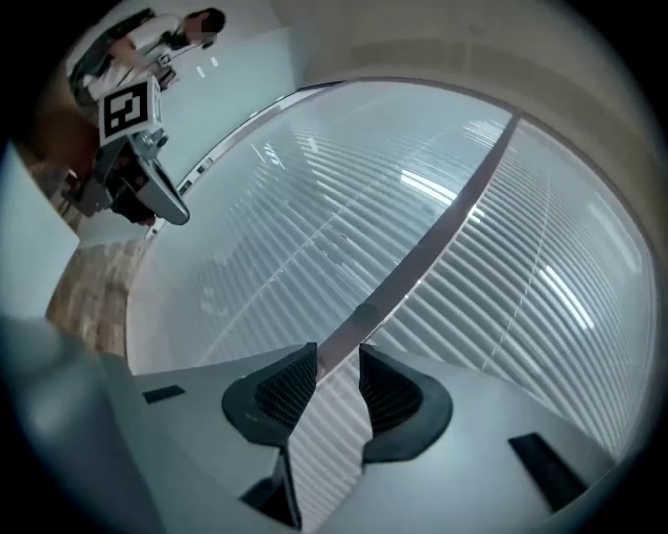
Comparing how far the spot at pixel (278, 249) and the spot at pixel (419, 352) are from the camera, the nearer is the spot at pixel (419, 352).
The distance between the lens and the spot at pixel (220, 269) is 31.7 cm.
Depth-wise, of the spot at pixel (303, 225) and the spot at pixel (478, 222), the nearer is the spot at pixel (478, 222).
